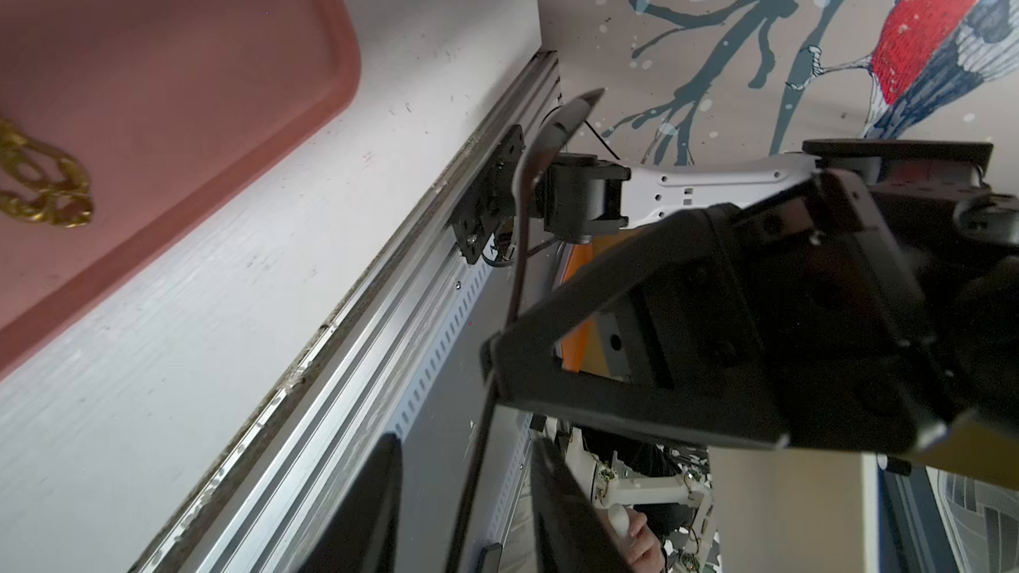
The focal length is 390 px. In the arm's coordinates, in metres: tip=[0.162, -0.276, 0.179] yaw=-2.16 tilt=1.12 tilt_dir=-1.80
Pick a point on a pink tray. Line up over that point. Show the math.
Pink tray: pixel (143, 25)
Where the gripper would land: (135, 325)
Gap right in the picture ≈ 0.013 m
Gap up in the picture ≈ 0.122 m
Picture right, in the arm's axes = (cos(yaw), sin(yaw)) = (cos(-2.16), sin(-2.16)) = (-0.556, -0.831)
Picture up, in the arm's axes = (-sin(yaw), cos(yaw)) = (0.831, -0.556)
Move = gap right × picture right + gap up × picture up = 0.013 × (-0.556, -0.831) + 0.122 × (0.831, -0.556) = (0.094, -0.079) m
New position = tip + move = (0.162, -0.276) + (0.094, -0.079) = (0.256, -0.355) m
Distance to move = √(0.094² + (-0.079)²) = 0.123 m
Already lined up (within 0.02 m)? 0.123 ≥ 0.02, so no
